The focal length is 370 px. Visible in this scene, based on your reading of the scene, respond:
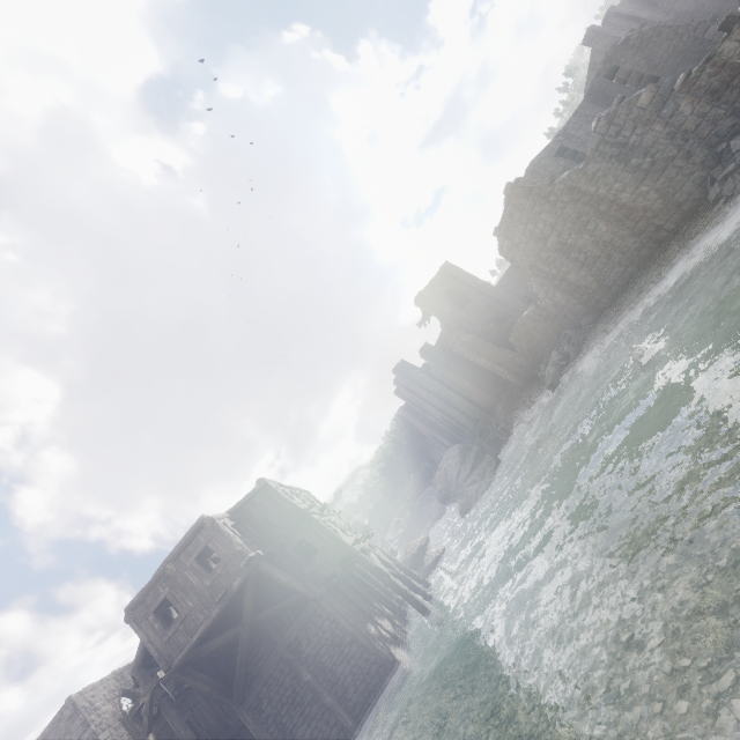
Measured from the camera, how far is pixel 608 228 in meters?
16.4

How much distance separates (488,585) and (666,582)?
8554 millimetres

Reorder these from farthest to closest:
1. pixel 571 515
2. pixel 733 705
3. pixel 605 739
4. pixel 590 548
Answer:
1. pixel 571 515
2. pixel 590 548
3. pixel 605 739
4. pixel 733 705

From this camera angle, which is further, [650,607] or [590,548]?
[590,548]

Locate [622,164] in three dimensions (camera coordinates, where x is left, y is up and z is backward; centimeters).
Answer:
(-974, 791, -1426)

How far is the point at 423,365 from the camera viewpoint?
4156cm

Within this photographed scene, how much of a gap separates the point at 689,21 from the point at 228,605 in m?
42.1

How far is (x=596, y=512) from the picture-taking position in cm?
911

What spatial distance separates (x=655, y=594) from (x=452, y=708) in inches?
257

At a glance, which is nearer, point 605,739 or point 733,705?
point 733,705

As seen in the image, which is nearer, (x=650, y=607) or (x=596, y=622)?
(x=650, y=607)

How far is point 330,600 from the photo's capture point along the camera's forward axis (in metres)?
16.0

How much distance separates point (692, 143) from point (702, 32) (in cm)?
1718

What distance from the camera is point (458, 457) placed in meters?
34.3

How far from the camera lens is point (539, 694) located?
21.4ft

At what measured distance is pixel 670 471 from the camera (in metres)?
7.32

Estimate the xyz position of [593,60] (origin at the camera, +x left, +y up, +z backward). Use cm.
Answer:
(-2417, 3341, -3997)

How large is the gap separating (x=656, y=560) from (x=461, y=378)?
29814mm

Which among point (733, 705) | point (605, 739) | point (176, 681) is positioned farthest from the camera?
point (176, 681)

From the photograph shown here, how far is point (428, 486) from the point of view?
77.6 m

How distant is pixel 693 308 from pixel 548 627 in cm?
995

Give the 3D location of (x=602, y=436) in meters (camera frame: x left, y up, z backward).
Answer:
(-7.54, -2.15, -11.98)

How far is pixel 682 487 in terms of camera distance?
6.58 meters
